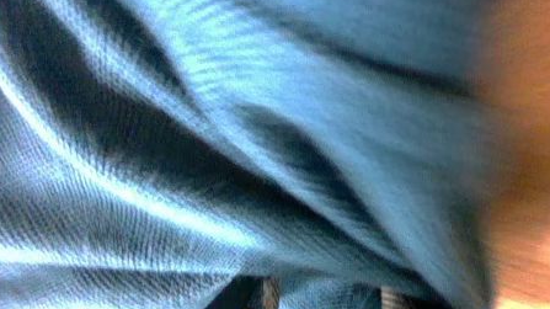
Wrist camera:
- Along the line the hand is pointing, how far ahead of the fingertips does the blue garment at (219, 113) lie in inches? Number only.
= 0.9
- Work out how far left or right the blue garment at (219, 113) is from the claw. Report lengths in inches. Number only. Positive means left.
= 1.1
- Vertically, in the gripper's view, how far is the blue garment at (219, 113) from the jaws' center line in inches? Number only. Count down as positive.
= -1.2
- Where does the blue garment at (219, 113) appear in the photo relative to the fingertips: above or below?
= above
